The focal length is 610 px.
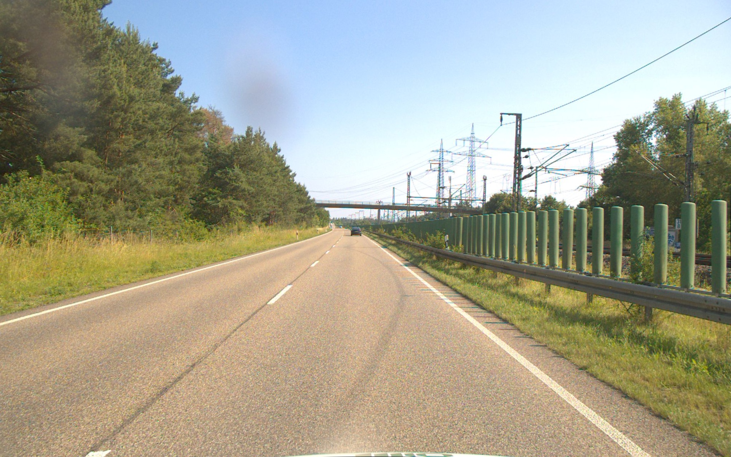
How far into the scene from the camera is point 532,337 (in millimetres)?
8676

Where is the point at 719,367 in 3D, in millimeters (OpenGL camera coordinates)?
(3826, -1501, -6769)

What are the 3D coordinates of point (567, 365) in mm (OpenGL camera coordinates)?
(2234, -1523, -7005)

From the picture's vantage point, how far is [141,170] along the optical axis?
99.6 feet

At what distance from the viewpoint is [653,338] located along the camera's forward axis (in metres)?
8.26

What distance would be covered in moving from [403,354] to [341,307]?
4.31 m

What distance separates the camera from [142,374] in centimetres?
637

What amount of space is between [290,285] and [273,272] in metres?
5.01

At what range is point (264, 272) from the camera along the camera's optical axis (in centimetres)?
2100

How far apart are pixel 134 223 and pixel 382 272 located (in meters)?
15.5

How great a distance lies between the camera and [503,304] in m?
11.7

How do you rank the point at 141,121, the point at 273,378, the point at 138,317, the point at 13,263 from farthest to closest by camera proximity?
the point at 141,121, the point at 13,263, the point at 138,317, the point at 273,378

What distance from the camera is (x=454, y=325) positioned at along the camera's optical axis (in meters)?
9.83

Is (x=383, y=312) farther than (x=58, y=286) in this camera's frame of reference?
No

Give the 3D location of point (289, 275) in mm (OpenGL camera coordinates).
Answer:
(-2565, -1513, -19112)

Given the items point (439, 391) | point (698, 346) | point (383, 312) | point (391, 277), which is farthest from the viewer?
point (391, 277)

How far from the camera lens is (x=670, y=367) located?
22.2 feet

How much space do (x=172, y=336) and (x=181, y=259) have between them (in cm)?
1995

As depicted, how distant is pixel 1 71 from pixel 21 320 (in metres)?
14.9

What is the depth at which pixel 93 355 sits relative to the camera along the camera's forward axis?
734 centimetres

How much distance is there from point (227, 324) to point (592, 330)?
5512 mm

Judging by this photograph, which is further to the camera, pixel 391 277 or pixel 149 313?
pixel 391 277

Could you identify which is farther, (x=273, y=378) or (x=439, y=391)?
(x=273, y=378)
